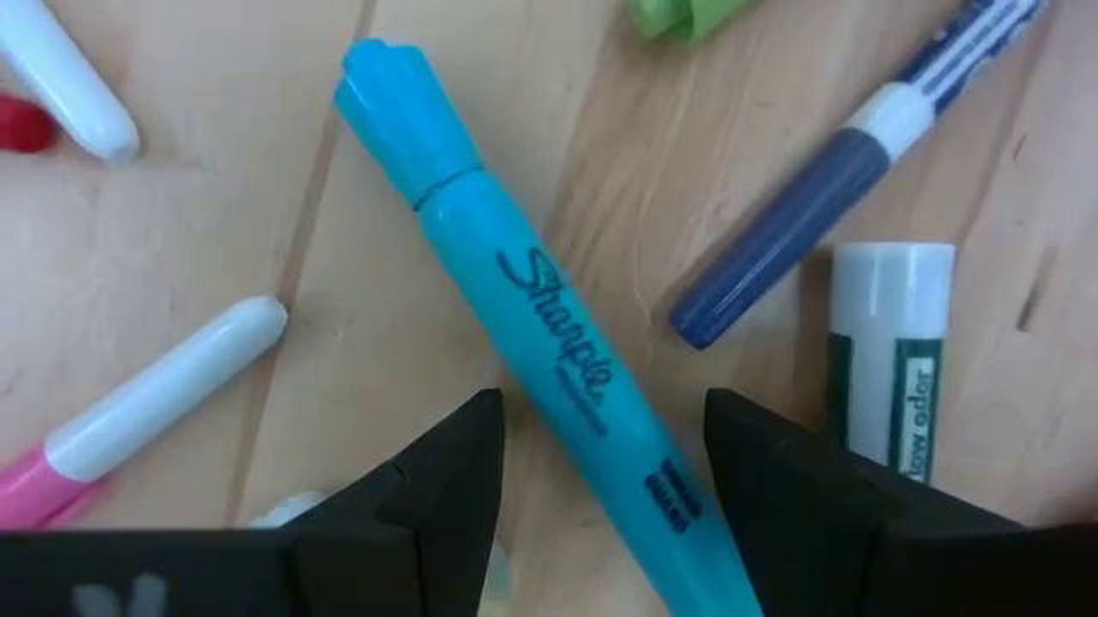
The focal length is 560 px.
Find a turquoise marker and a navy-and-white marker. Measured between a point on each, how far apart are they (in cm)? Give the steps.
Turquoise marker: pixel (549, 371), depth ≈ 8.7 cm
Navy-and-white marker: pixel (843, 172), depth ≈ 9.3 cm
Difference in the image plane ≈ 5.9 cm
Depth difference = 9.3 − 8.7 = 0.6 cm
Straight-line distance = √(difference in the image plane² + depth difference²) = √(5.9² + 0.6²) = 5.9 cm
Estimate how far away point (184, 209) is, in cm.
10.5
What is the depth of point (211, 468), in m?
0.11
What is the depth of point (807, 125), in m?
0.10
